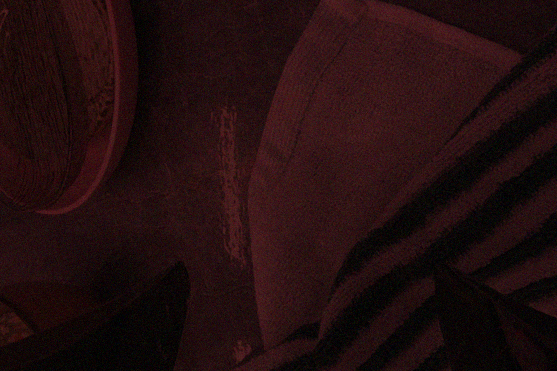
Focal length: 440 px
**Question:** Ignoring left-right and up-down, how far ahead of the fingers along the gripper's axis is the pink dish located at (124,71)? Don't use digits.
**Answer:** four inches

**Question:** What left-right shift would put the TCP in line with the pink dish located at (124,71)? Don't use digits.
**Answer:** left by three inches

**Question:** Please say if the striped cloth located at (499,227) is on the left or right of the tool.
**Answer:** right

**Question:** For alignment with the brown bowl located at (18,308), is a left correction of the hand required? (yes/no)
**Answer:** yes

